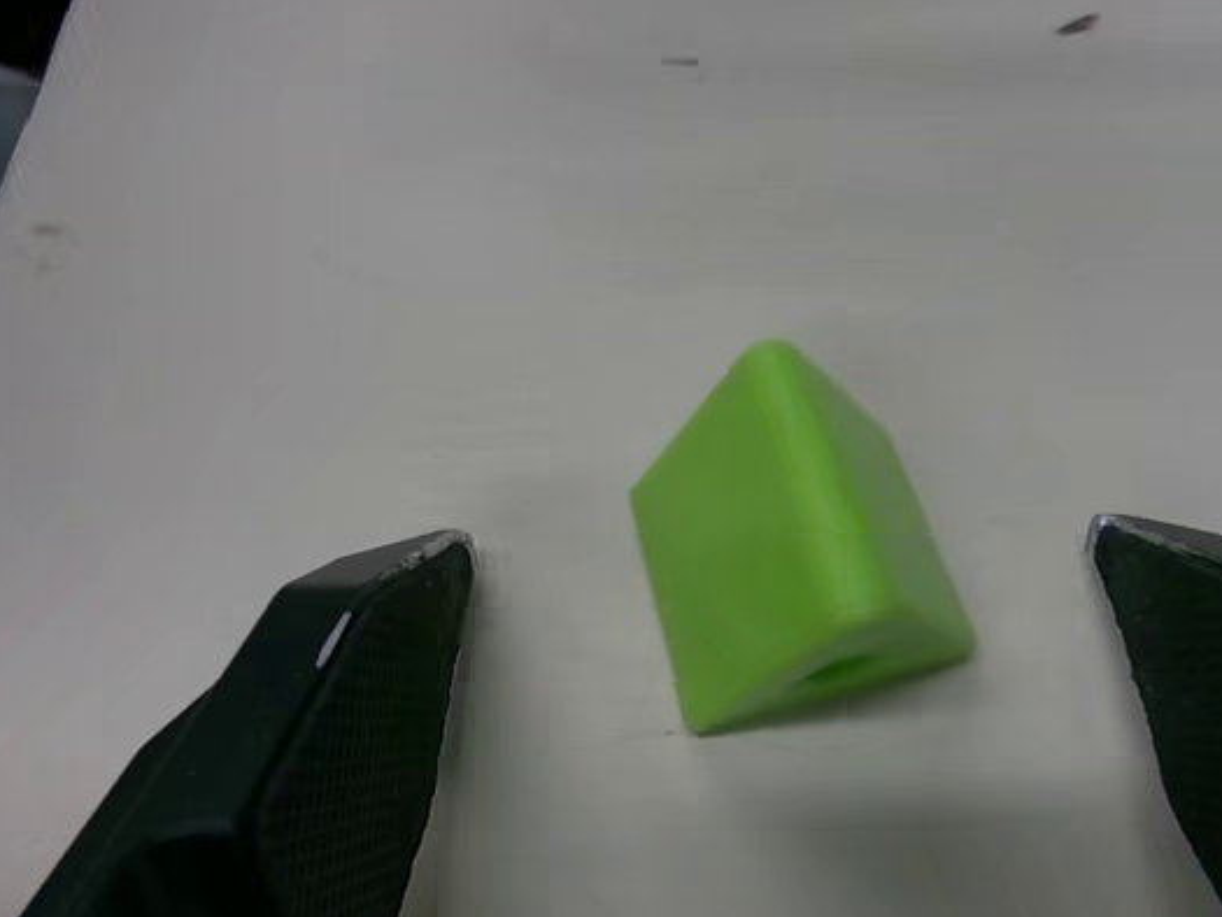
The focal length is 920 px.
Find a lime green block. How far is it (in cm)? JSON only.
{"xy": [797, 538], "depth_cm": 7.6}
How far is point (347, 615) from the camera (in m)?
0.07
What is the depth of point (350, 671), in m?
0.07
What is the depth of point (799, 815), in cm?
9.1
